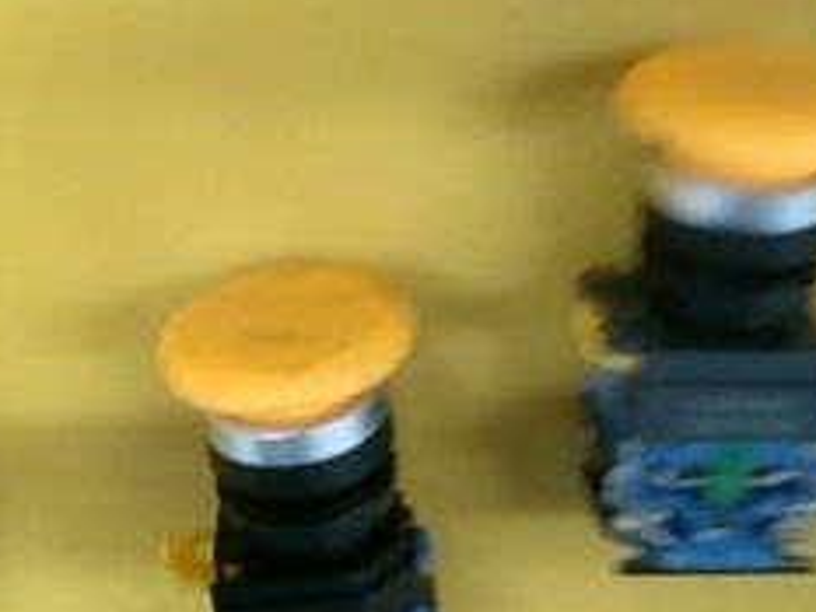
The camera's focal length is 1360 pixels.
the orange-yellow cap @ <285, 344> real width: 4 centimeters
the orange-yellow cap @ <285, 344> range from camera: 20 centimeters
